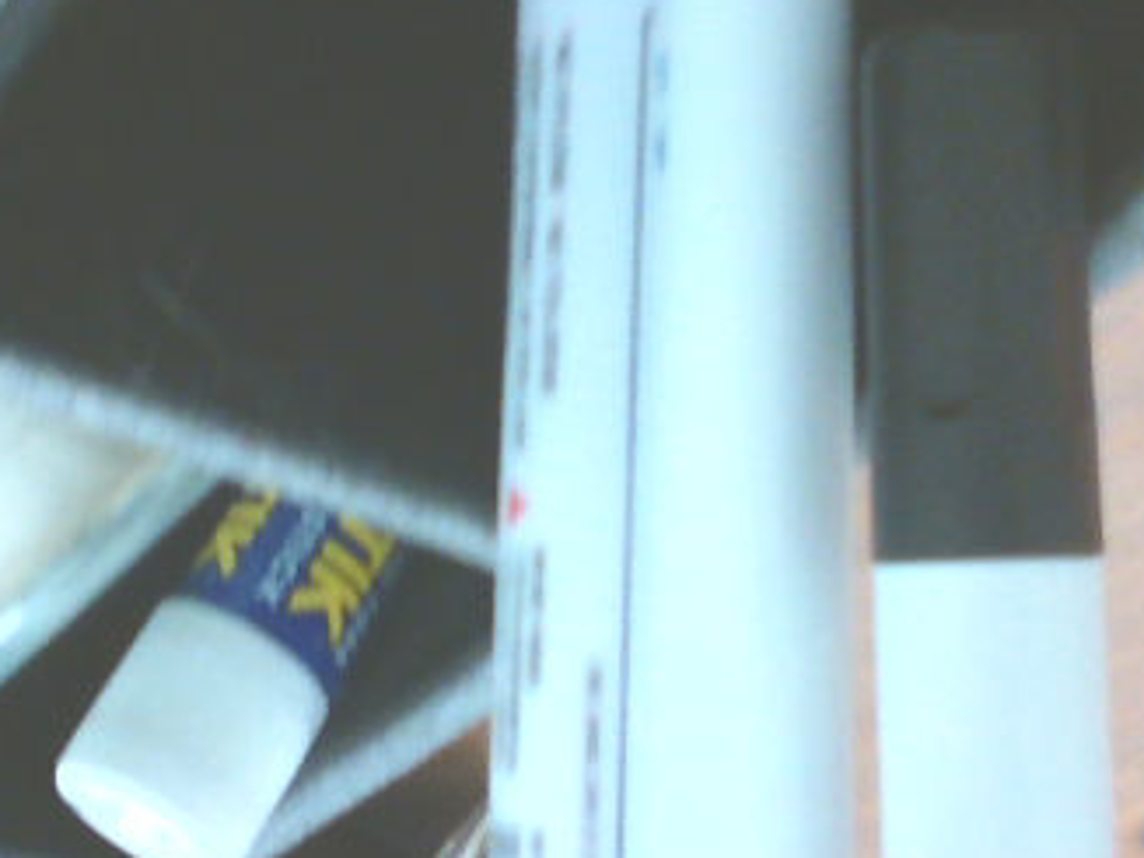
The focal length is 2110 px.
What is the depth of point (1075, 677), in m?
0.123
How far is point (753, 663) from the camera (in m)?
0.136
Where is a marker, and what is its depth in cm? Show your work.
Location: (995, 695)
Opposite edges: (878, 685), (1108, 675)
Size in pixels = √((1108 - 878)² + (685 - 675)²) = 230 px
Actual size ≈ 1.3 cm
Depth = focal length × actual size / size in pixels = 2110 × 1.3 / 230 = 11.9 cm
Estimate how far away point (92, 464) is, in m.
0.167
